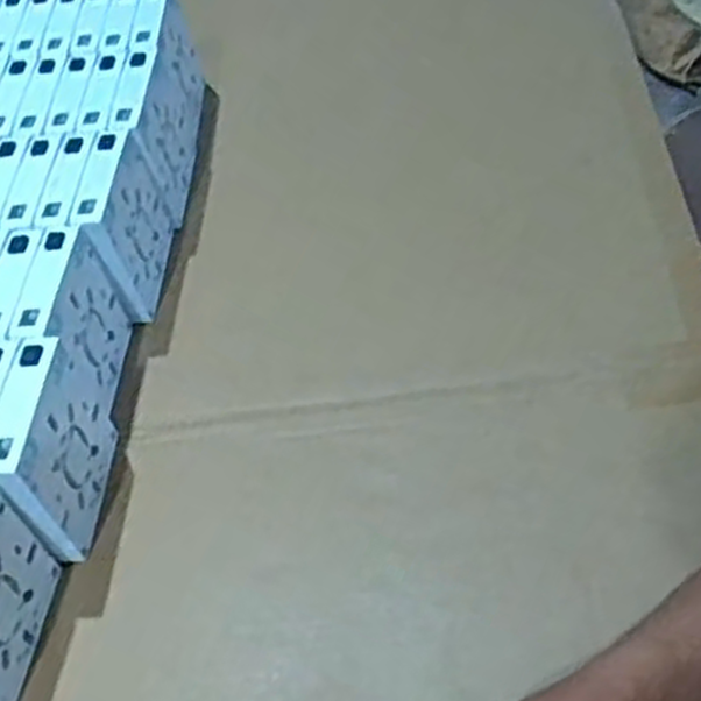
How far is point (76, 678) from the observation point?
0.452 meters

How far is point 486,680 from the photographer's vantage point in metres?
0.426

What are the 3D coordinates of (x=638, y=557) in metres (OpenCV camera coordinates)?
(0.146, 0.105, 0.455)

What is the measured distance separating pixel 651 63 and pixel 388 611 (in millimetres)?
1642

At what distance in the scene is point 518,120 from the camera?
0.743 metres

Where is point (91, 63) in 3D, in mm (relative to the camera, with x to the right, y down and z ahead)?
(-170, -187, 654)

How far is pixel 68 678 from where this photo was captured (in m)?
0.454

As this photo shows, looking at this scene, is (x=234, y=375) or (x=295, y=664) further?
(x=234, y=375)

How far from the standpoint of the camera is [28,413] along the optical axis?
464 mm

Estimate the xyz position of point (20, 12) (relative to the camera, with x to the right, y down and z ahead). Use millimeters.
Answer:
(-231, -236, 706)

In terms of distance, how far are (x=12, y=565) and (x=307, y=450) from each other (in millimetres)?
164

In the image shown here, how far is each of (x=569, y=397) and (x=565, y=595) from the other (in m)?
0.121

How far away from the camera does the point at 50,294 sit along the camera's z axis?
0.523m

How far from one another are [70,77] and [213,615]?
1.245 feet

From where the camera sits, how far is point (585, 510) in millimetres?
475

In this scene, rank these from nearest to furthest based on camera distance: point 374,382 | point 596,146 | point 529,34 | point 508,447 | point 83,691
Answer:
point 83,691, point 508,447, point 374,382, point 596,146, point 529,34

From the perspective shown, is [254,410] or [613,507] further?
[254,410]

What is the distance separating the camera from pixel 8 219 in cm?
56.5

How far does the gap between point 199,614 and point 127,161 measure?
28.9 cm

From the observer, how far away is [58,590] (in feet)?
1.622

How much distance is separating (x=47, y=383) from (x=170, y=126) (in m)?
0.249

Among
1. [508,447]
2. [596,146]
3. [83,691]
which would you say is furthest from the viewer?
[596,146]

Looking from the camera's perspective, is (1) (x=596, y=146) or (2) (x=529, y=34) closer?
(1) (x=596, y=146)
